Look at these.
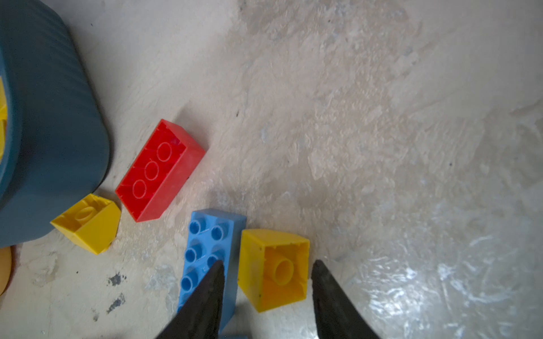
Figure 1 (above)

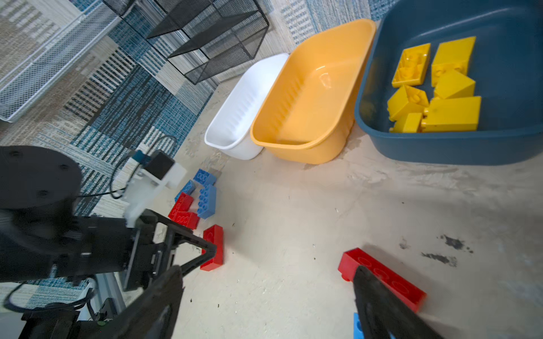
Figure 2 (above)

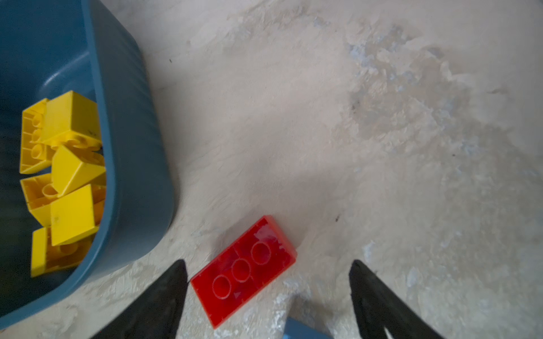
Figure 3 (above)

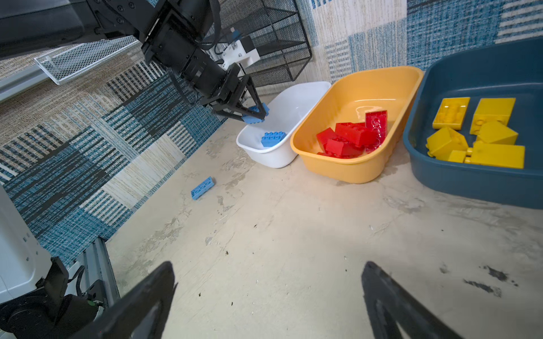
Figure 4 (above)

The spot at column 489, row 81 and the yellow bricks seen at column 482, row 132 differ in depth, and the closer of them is the yellow bricks seen at column 482, row 132.
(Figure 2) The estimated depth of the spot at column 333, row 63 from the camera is 388 mm.
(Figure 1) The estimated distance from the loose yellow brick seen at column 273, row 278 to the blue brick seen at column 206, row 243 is 46 mm.
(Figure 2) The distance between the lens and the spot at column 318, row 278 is 225 mm.
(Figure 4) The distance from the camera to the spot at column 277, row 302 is 248 mm.
